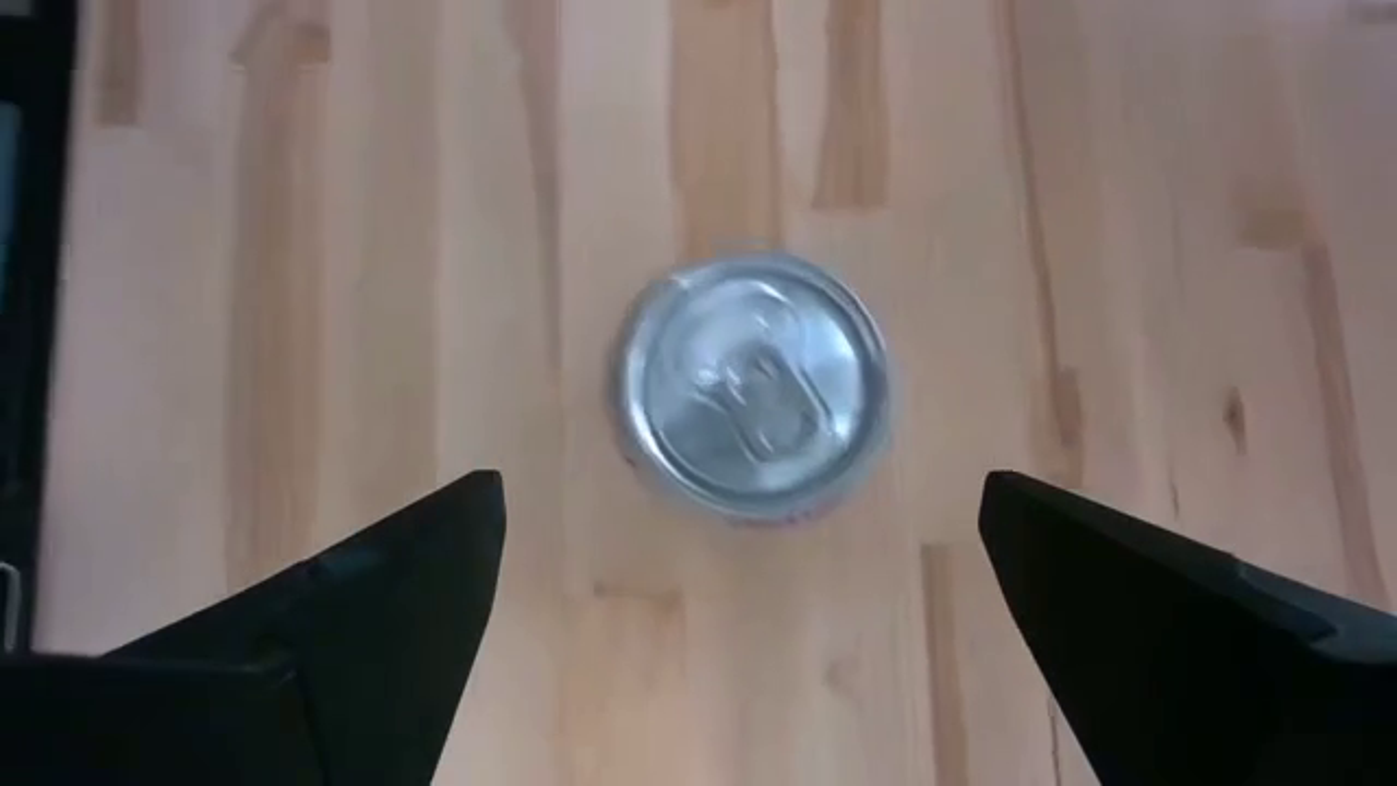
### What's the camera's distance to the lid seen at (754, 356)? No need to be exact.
14 cm

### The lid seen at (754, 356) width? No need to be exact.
6 cm

